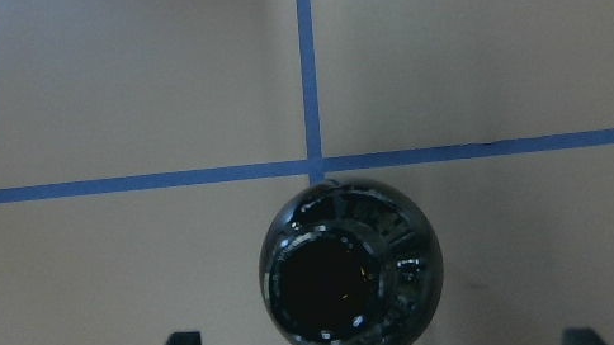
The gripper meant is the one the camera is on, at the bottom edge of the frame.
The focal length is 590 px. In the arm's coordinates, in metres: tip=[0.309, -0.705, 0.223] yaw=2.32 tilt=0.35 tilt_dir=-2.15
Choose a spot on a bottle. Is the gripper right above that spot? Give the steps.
Bottle: pixel (349, 264)
Where the gripper would land: (379, 327)
Gap right in the image ≈ -0.005 m
Gap up in the image ≈ 0.021 m
Image right, in the arm's axes = (cos(yaw), sin(yaw)) = (cos(2.32), sin(2.32)) = (-0.681, 0.732)
Image up, in the arm's axes = (-sin(yaw), cos(yaw)) = (-0.732, -0.681)
Move = gap right · image right + gap up · image up = -0.005 · (-0.681, 0.732) + 0.021 · (-0.732, -0.681) = (-0.012, -0.018) m
Goal = tip + move = (0.309, -0.705) + (-0.012, -0.018) = (0.297, -0.723) m
Length of the move = √((-0.012)² + (-0.018)²) = 0.022 m
Lined up (within 0.02 m)? 0.022 ≥ 0.02, so no
